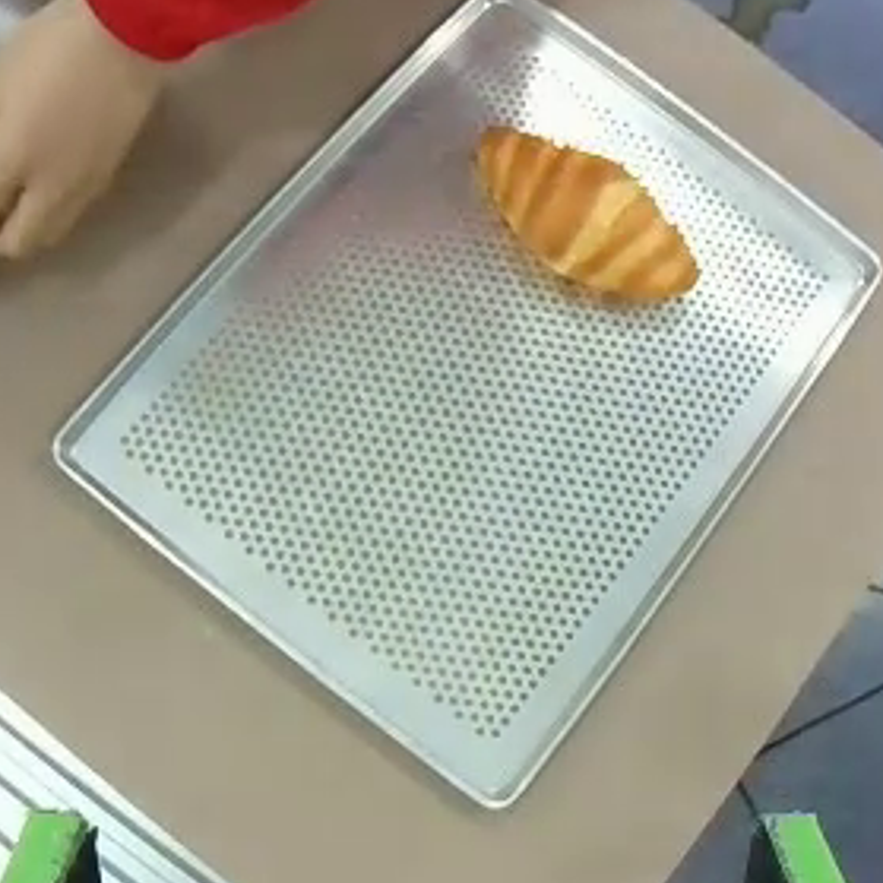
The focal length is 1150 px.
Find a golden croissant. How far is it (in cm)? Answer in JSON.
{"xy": [574, 210], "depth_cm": 60.8}
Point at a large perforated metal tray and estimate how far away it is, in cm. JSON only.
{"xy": [441, 469], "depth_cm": 61.7}
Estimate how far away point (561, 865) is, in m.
0.58
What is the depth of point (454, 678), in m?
0.59
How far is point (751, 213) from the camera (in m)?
0.67
